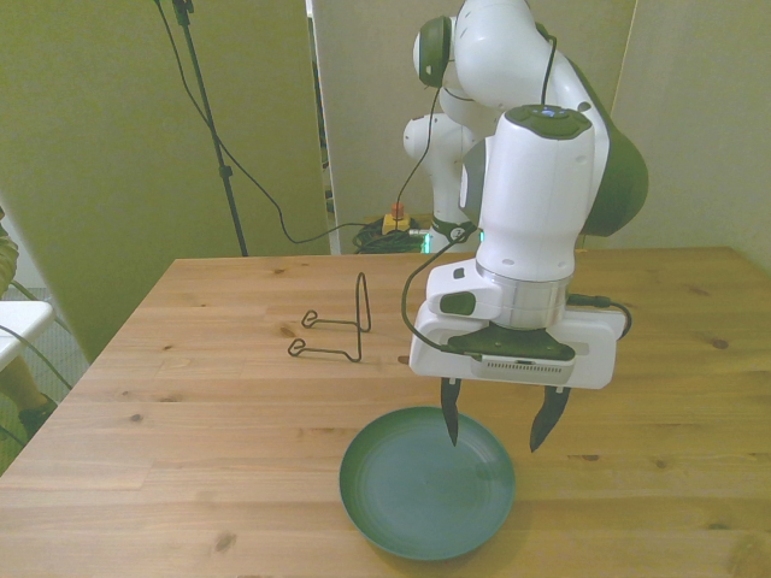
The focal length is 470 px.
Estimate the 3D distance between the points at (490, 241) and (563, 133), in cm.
10.2
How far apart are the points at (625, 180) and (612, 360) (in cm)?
16.9
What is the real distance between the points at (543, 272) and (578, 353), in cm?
10.9
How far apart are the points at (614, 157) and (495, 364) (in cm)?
22.5
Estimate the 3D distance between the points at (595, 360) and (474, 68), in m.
0.374
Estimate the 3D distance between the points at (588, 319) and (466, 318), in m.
0.115
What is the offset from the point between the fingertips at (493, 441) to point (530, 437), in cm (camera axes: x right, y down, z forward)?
4.1, -0.5, -0.3
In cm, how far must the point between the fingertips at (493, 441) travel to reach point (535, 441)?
4.6
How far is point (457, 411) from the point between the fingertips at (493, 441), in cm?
6.6
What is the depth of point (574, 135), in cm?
34.9
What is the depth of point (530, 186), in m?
0.358
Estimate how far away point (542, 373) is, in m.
0.457
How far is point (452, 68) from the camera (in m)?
0.604
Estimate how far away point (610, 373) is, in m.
0.448
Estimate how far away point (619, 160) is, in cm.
43.7
